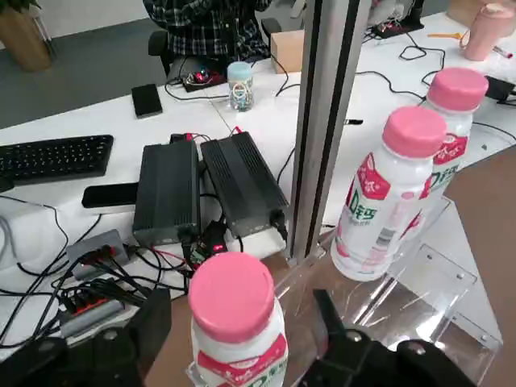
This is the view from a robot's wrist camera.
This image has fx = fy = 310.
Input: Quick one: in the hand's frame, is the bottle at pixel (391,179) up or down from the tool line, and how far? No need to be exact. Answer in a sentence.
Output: The up/down move of the end effector in its own frame that lines it up with the bottle at pixel (391,179) is 0.05 meters up.
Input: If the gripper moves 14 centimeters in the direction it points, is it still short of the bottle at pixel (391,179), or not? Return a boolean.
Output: False
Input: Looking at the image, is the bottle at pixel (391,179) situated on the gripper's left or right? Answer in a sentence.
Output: The bottle at pixel (391,179) is positioned to the gripper's right.
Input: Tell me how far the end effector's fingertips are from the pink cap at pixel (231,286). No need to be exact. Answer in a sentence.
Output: Measured at the fingertips, my distance to the pink cap at pixel (231,286) is 0.02 meters.
